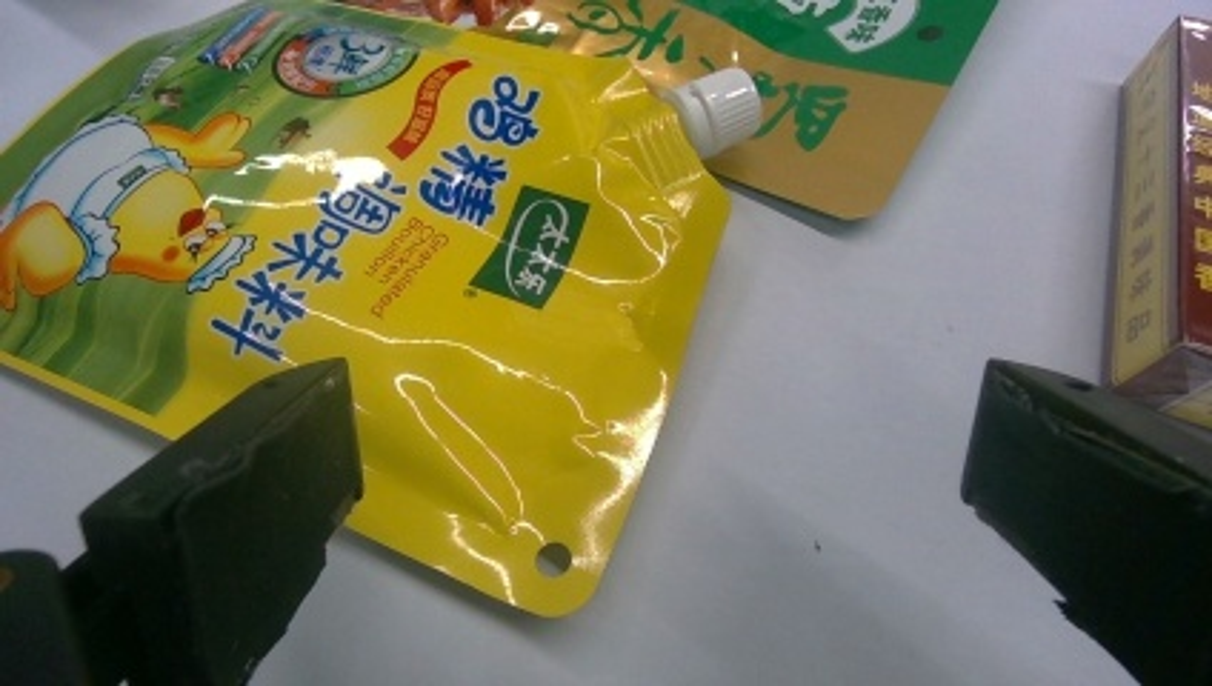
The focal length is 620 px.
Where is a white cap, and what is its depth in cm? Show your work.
Location: (718, 101)
Edge pixels: (684, 126), (756, 90)
Span in pixels = sqrt((756 - 684)**2 + (126 - 90)**2) = 80 px
Physical span ~ 2.3 cm
Depth = focal length * physical span / span in pixels = 620 * 2.3 / 80 = 17.8 cm
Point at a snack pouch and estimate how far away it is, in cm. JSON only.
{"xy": [330, 178], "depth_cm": 15.8}
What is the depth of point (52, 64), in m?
0.222
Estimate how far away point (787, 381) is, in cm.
15.1
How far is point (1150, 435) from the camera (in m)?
0.065
